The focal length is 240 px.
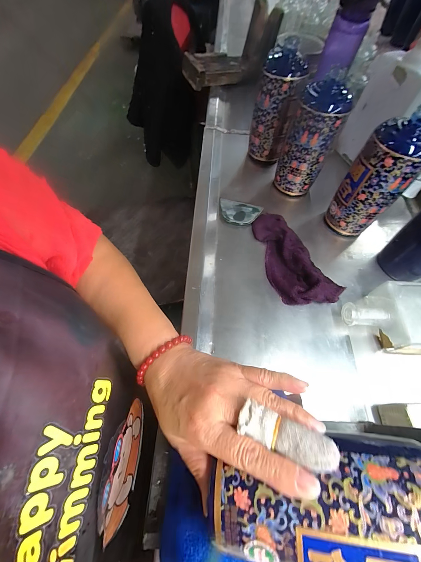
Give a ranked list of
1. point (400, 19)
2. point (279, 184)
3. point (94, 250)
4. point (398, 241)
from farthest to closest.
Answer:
point (400, 19) > point (279, 184) > point (398, 241) > point (94, 250)

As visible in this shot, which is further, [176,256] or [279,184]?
[176,256]

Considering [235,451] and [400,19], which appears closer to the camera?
[235,451]

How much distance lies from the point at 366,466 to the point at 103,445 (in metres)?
0.197

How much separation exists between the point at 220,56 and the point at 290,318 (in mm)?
831

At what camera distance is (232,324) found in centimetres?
33.7

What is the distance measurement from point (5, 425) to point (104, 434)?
0.260 ft

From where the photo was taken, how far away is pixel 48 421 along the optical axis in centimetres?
16.2

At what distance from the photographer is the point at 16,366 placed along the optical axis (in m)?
0.149

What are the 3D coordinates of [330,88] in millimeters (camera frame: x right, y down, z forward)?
(176, -283, 348)

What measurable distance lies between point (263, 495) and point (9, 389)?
17.7 centimetres

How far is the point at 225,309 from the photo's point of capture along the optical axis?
1.143 feet

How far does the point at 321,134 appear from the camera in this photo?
0.368 metres

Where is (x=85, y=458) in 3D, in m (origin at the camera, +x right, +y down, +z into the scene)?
(-0.095, 0.134, 0.180)

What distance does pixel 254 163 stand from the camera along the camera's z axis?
0.529 metres

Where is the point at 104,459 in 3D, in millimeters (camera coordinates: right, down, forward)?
(-87, 147, 196)

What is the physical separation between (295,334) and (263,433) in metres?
0.191

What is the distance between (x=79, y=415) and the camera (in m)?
0.180

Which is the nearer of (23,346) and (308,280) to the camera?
(23,346)

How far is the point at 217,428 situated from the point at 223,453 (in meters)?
0.016

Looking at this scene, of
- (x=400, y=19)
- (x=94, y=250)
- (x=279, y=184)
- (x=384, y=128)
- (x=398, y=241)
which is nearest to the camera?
(x=94, y=250)

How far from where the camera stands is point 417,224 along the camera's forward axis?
0.346 metres

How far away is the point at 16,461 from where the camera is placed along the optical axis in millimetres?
143
